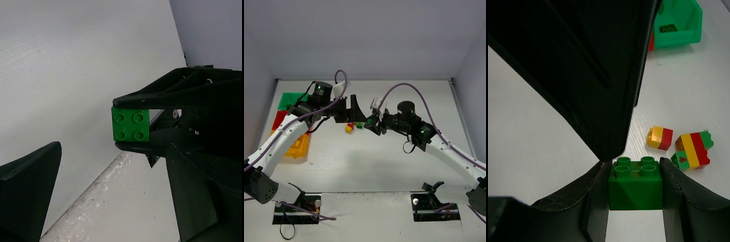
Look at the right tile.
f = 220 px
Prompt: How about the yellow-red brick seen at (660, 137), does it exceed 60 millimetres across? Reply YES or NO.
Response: NO

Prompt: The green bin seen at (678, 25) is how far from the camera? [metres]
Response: about 0.560 metres

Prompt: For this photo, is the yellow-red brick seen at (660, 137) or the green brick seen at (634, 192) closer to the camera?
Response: the green brick

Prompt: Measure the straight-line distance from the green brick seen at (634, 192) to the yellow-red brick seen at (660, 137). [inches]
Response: about 10.9 inches

